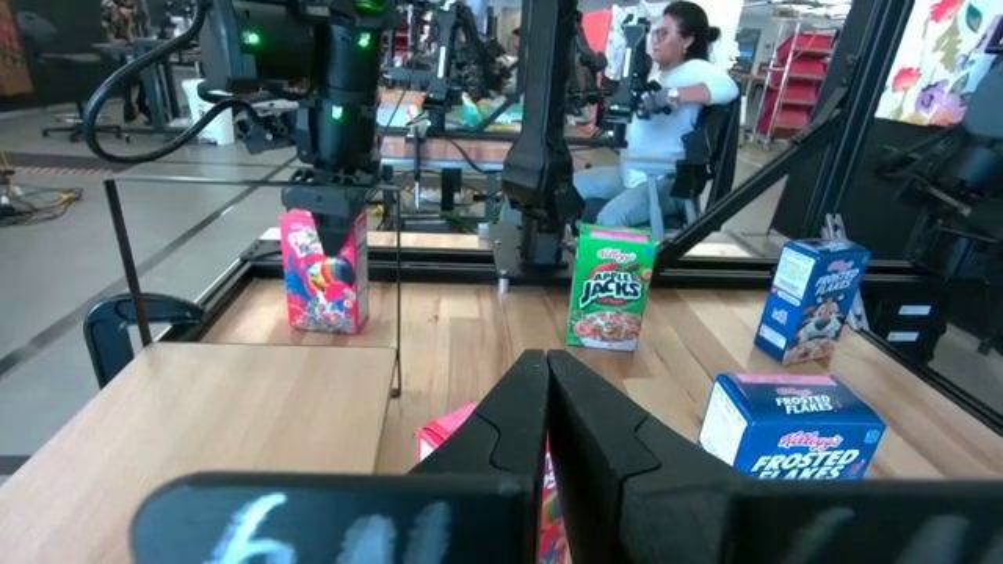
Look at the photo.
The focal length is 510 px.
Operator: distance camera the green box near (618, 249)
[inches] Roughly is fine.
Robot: 19 inches
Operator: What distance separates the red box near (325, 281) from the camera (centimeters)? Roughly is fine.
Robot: 50 centimeters
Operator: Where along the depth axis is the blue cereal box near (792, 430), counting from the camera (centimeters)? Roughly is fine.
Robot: 25 centimeters
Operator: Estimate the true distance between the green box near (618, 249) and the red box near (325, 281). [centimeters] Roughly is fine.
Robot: 29 centimeters
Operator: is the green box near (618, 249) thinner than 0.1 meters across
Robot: Yes
